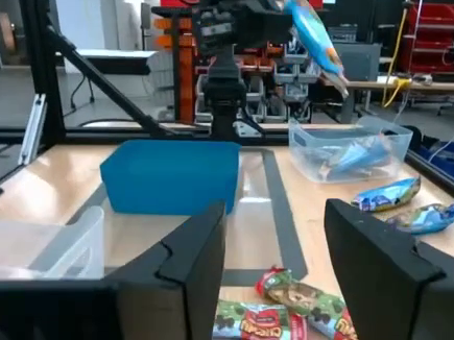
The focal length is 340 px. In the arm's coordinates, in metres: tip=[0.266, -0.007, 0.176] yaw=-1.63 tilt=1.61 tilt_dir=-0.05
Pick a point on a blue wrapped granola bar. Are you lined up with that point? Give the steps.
Blue wrapped granola bar: at (310, 22)
Going straight down, the gripper lands: below the image
Offset right in the image ≈ 0.061 m
Offset up in the image ≈ 0.315 m
Image right, in the arm's axes = (cos(yaw), sin(yaw)) = (cos(-1.63), sin(-1.63)) = (-0.059, -0.998)
Image up, in the arm's axes = (-sin(yaw), cos(yaw)) = (0.998, -0.059)
Move = offset right × image right + offset up × image up = 0.061 × (-0.059, -0.998) + 0.315 × (0.998, -0.059) = (0.311, -0.079) m
New position = tip + move = (0.266, -0.007) + (0.311, -0.079) = (0.577, -0.086) m
Distance to move = √(0.311² + (-0.079)²) = 0.321 m
Lined up (within 0.02 m)? 0.321 ≥ 0.02, so no
